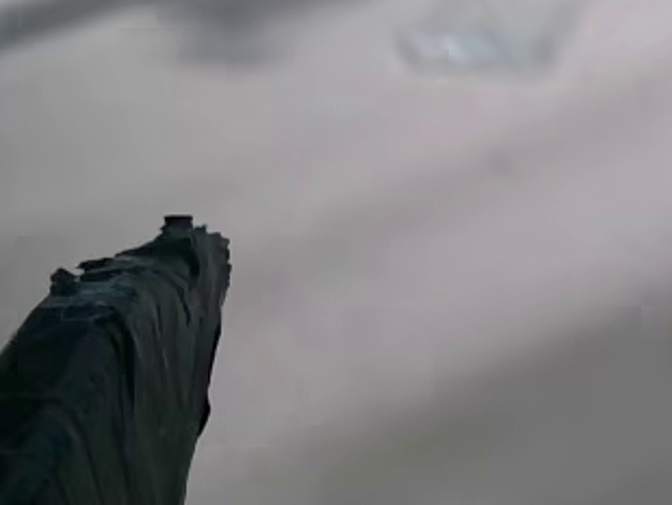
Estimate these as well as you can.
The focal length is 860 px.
Query: Find out if the point at (428, 146) is farther than 0.66 metres from the camera
(Y/N)
Result: N.
Query: Range to the point at (131, 315)? Reply in plain English.
Result: 0.076 metres, roughly.
Query: How far does the point at (48, 358) lie from the point of view of this shot? Reply in plain English.
Result: Around 0.071 metres.
Query: How big is the depth gap between the point at (443, 185) and the point at (363, 415)? Reply in plain English.
Result: My estimate is 0.062 metres.
